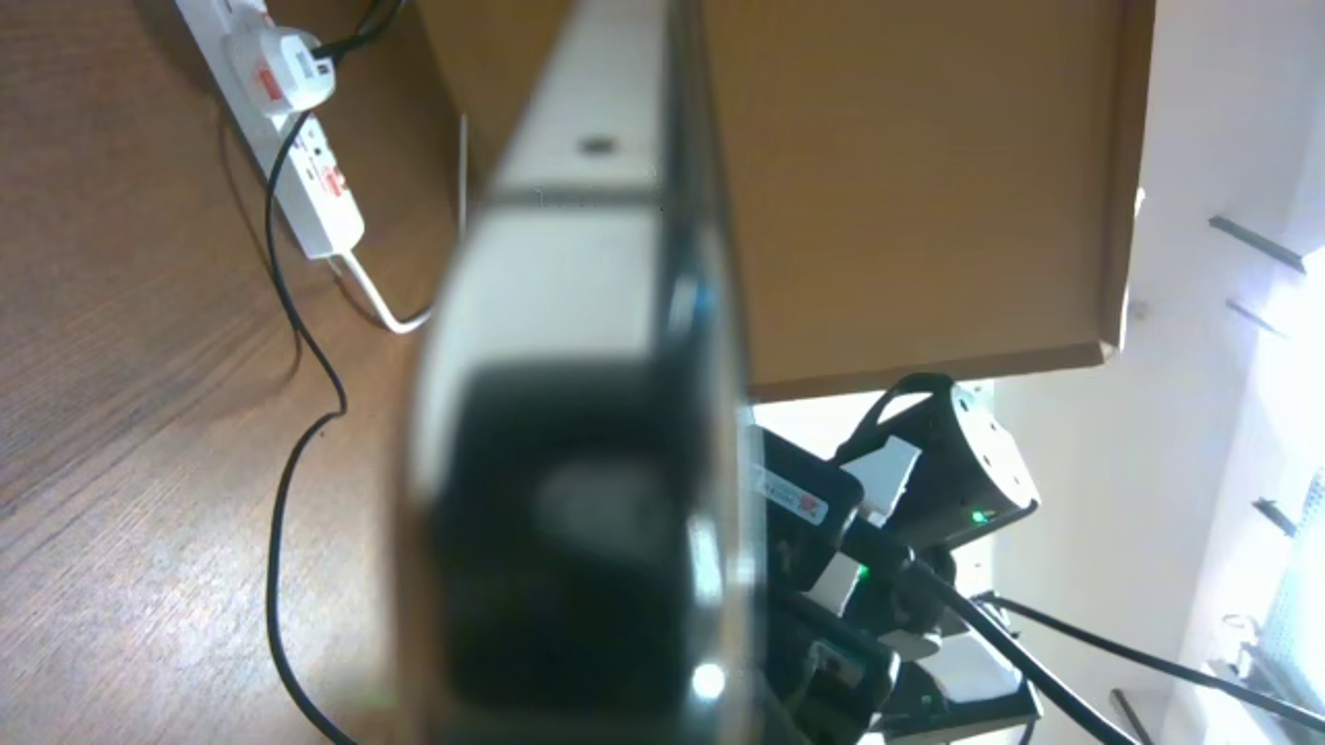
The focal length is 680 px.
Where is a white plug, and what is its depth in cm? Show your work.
Pixel: (286, 79)
Edge pixels: (243, 83), (311, 51)
Apparent size = √((311 - 243)² + (83 - 51)²) = 75 px
Physical size ≈ 4.7 cm
Depth = focal length × physical size / apparent size = 680 × 4.7 / 75 = 42.6 cm
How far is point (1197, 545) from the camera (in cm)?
313.2
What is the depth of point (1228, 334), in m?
2.730
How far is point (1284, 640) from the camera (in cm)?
299.0
